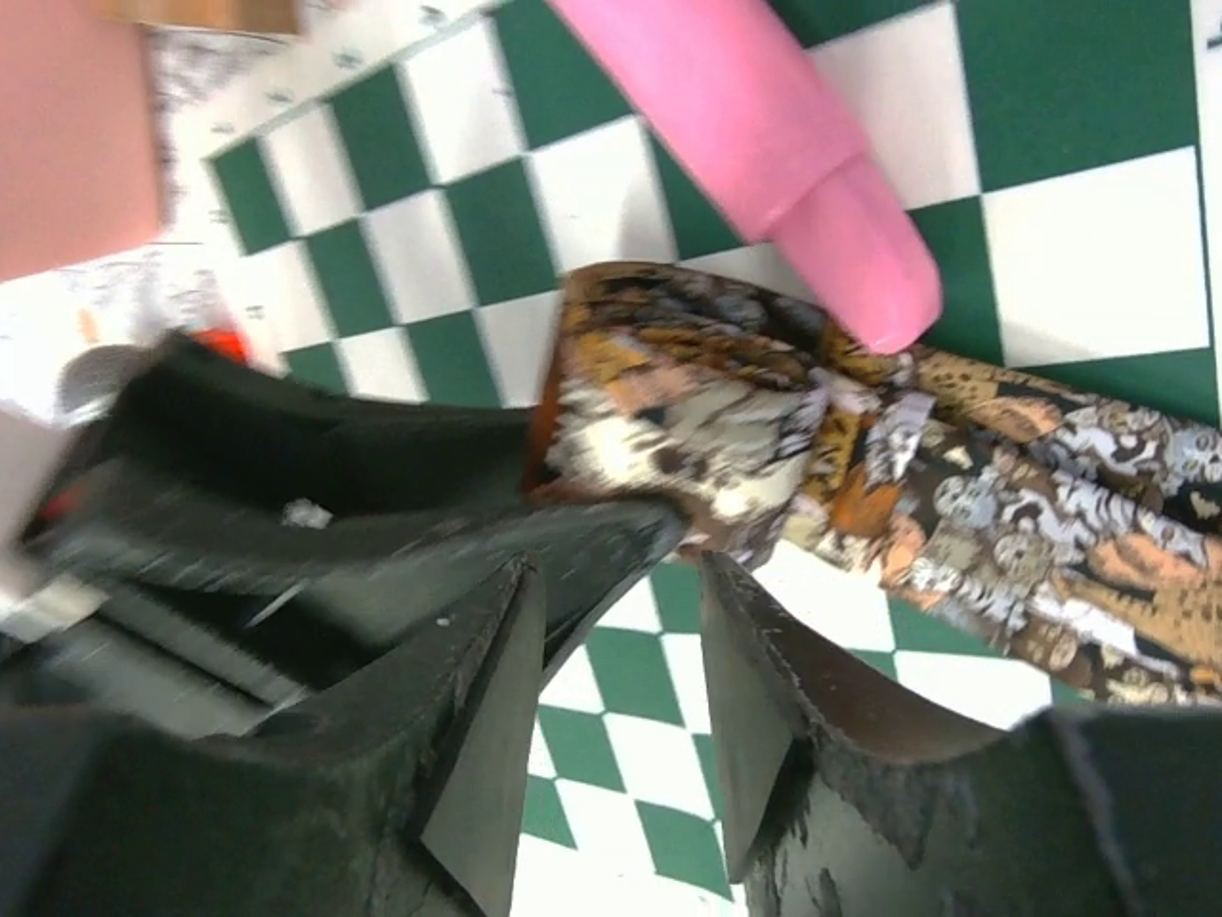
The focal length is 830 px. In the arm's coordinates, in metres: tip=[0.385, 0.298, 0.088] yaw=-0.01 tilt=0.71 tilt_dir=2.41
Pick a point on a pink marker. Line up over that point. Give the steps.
Pink marker: at (709, 65)
Going straight down, the gripper lands at: (733, 478)
Error right in the picture ~ -0.011 m
Error up in the picture ~ 0.083 m
Picture right, in the arm's axes = (cos(yaw), sin(yaw)) = (cos(-0.01), sin(-0.01)) = (1.000, -0.010)
Picture up, in the arm's axes = (-sin(yaw), cos(yaw)) = (0.010, 1.000)
Move = error right * picture right + error up * picture up = -0.011 * (1.000, -0.010) + 0.083 * (0.010, 1.000) = (-0.010, 0.083) m
New position = tip + move = (0.385, 0.298) + (-0.010, 0.083) = (0.375, 0.381) m
Length of the move = sqrt((-0.010)**2 + 0.083**2) = 0.084 m
Already lined up (within 0.02 m)? 0.084 >= 0.02, so no
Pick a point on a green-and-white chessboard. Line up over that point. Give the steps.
Green-and-white chessboard: at (1119, 138)
Going straight down, the gripper lands at: (733, 478)
Error right in the picture ~ 0.058 m
Error up in the picture ~ 0.071 m
Picture right, in the arm's axes = (cos(yaw), sin(yaw)) = (cos(-0.01), sin(-0.01)) = (1.000, -0.010)
Picture up, in the arm's axes = (-sin(yaw), cos(yaw)) = (0.010, 1.000)
Move = error right * picture right + error up * picture up = 0.058 * (1.000, -0.010) + 0.071 * (0.010, 1.000) = (0.059, 0.070) m
New position = tip + move = (0.385, 0.298) + (0.059, 0.070) = (0.444, 0.368) m
Length of the move = sqrt(0.059**2 + 0.070**2) = 0.092 m
Already lined up (within 0.02 m)? 0.092 >= 0.02, so no
